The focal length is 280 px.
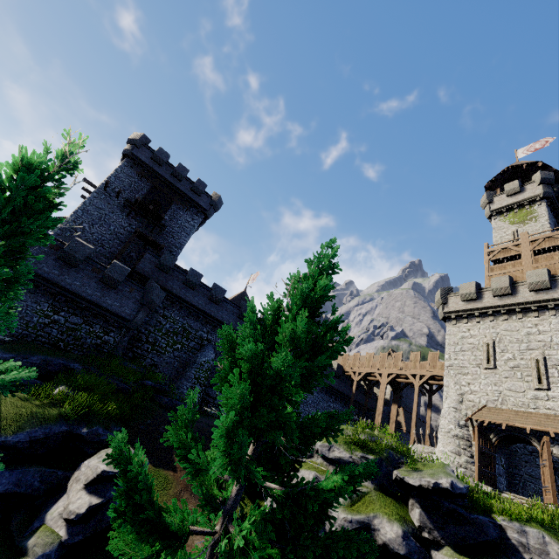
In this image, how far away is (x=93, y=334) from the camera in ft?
68.2

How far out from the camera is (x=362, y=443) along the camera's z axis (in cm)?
1522

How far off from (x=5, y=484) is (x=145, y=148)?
101ft

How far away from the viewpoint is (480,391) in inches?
872

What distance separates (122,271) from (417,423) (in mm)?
44914

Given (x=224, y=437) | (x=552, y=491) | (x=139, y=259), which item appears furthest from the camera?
(x=139, y=259)

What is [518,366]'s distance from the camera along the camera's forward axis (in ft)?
69.7

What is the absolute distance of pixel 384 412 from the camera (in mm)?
40188

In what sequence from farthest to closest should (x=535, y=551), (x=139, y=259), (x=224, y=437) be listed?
(x=139, y=259), (x=535, y=551), (x=224, y=437)

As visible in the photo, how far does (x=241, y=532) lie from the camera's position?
4.02 meters

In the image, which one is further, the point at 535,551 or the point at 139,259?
the point at 139,259

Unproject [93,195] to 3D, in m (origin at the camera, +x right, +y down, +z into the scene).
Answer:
(-17.97, -8.16, 27.06)

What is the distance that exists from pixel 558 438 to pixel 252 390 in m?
23.9

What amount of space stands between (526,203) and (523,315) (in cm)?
1612

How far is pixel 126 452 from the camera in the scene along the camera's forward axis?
409 centimetres

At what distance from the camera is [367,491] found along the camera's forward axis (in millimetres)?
12773

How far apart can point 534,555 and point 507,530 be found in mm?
910

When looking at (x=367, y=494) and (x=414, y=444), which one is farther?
(x=414, y=444)

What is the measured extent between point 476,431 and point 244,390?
23656mm

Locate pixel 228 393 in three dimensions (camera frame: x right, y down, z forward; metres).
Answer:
(-0.71, 1.59, 3.89)

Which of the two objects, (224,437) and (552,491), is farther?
(552,491)

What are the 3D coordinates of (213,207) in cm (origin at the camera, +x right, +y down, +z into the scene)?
(-807, -881, 3419)

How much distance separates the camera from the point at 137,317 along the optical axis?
878 inches
